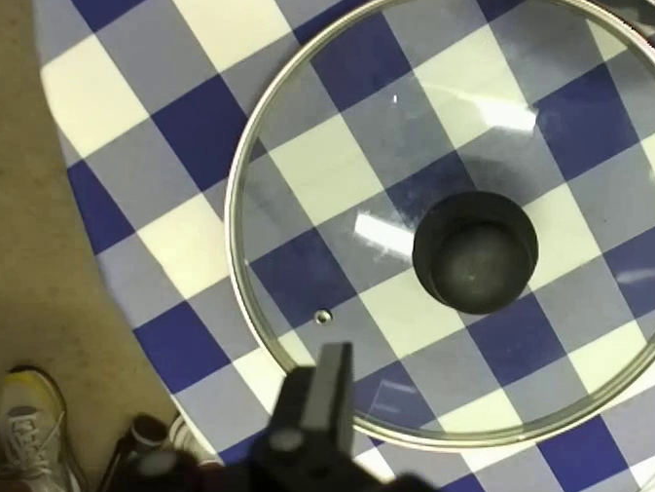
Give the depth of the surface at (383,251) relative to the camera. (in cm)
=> Looking through the camera, the surface at (383,251) is about 36.8 centimeters away.
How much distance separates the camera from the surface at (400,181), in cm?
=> In this image, the depth of the surface at (400,181) is roughly 35.7 centimeters.
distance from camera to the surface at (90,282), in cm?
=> The depth at the surface at (90,282) is 116.4 centimeters.
